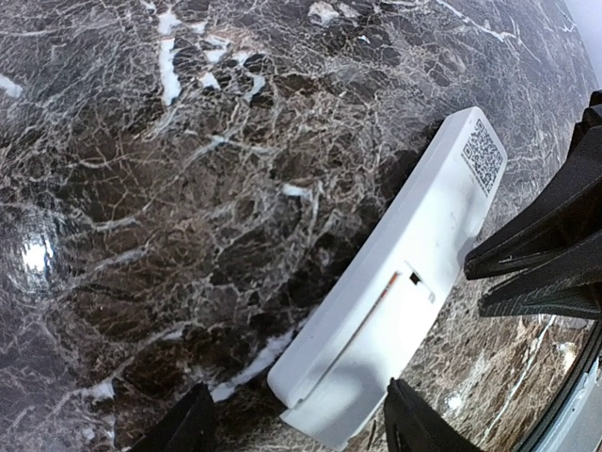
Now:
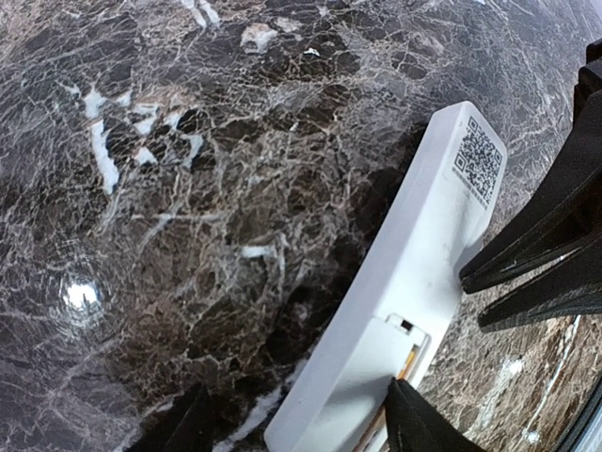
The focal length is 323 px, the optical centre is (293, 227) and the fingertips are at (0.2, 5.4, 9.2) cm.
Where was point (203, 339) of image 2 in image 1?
[229, 266]
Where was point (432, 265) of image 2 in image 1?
[441, 228]
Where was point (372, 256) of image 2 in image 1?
[391, 209]
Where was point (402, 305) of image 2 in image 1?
[413, 255]
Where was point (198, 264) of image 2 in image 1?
[240, 190]
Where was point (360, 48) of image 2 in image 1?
[402, 48]
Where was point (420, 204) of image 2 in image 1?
[434, 174]
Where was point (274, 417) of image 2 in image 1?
[280, 358]
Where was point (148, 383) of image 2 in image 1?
[160, 305]
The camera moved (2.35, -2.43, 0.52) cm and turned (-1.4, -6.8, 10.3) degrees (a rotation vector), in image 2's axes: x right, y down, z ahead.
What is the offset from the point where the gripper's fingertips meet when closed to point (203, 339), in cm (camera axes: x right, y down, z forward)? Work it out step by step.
Same point in image 1: (229, 266)
Lens distortion: too large to triangulate
Depth by eye ≈ 9.9 cm
Right of the camera ≈ -2.9 cm
Down from the camera ≈ 3.7 cm
From the fingertips = (right, down, depth) − fingertips = (-2.9, 3.7, 9.9) − (0.2, 5.4, 9.2) = (-3.1, -1.7, 0.7) cm
Is that point where the fingertips would close? maybe
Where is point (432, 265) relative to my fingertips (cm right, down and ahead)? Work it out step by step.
Same point in image 1: (441, 228)
Lens distortion: small
Without the rotation = (441, 228) rotated by (1.4, 6.8, -10.3) degrees = (487, 188)
Shift in y = 188 − 265 = -77 px
Pixels from centre = 188 − 227 = -39 px
Depth = (focal length × move down − pixels from centre × move ahead) / shift = (323 × (-2.43) − (-39) × 0.52) / (-77) = (-784.89 − (-20.28)) / (-77) = -764.61 / (-77) = 9.9 cm
Right of the camera ≈ 4.6 cm
Down from the camera ≈ 1.2 cm
From the fingertips = (right, down, depth) − fingertips = (4.6, 1.2, 9.9) − (0.2, 5.4, 9.2) = (4.4, -4.2, 0.7) cm
Is that point where the fingertips would close? no
